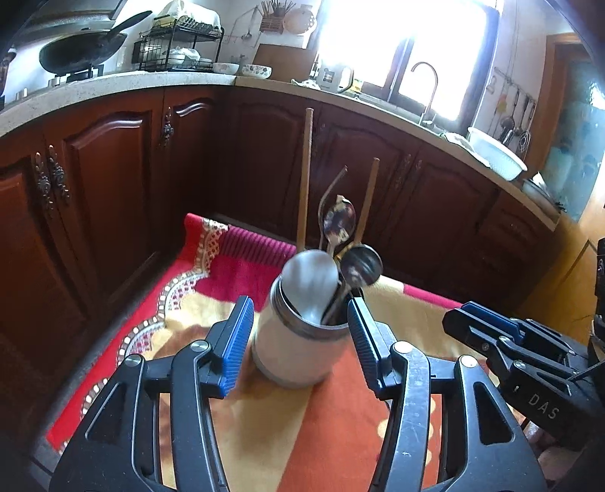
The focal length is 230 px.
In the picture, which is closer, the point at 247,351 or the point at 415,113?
the point at 247,351

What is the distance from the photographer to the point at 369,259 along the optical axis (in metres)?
0.197

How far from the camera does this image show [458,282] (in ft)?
3.288

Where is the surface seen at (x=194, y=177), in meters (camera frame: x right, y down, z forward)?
(-0.447, -0.299, 0.889)

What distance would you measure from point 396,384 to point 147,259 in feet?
3.067

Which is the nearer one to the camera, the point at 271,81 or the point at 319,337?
the point at 319,337

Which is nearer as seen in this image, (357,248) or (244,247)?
(357,248)

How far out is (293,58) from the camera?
1.068 metres

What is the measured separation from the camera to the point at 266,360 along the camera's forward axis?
22.1 centimetres

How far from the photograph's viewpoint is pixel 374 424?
21.4cm

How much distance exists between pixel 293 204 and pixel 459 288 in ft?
3.201

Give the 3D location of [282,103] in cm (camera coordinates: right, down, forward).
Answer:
(-6.8, -57.6, 79.9)

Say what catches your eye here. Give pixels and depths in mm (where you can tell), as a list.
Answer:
- white spoon [311, 280]: 208 mm
- metal spoon [360, 265]: 200 mm
- white basin [495, 153]
- white utensil holder [298, 346]: 185 mm

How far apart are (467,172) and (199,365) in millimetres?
1032

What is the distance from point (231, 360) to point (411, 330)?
0.321m

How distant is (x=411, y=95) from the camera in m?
1.081

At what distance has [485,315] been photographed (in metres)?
0.127

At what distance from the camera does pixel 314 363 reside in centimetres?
20.0
